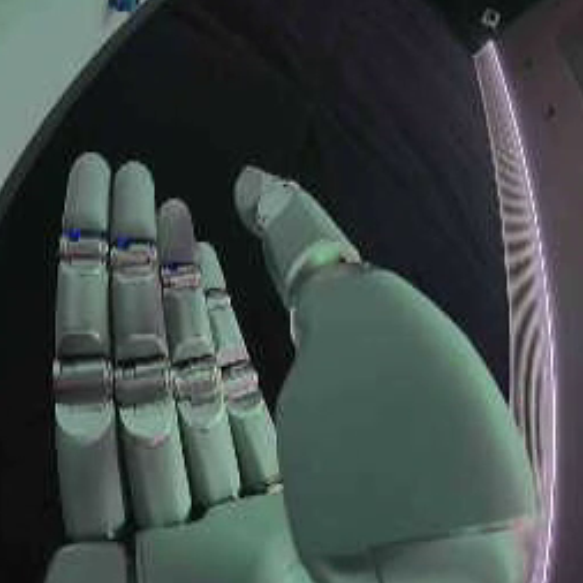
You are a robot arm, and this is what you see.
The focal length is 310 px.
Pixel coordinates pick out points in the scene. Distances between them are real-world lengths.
How far is the point at (x=413, y=206) to the point at (x=551, y=162)? Tell me briefly.
Approximately 1202 millimeters.

Need to know how much deeper the point at (x=551, y=162) is than the point at (x=413, y=206). Answer in a sentence.
The gap is 333 millimeters.

Depth reading at the point at (x=243, y=95)? Tell me briefly.
Roughly 767 millimeters from the viewpoint.

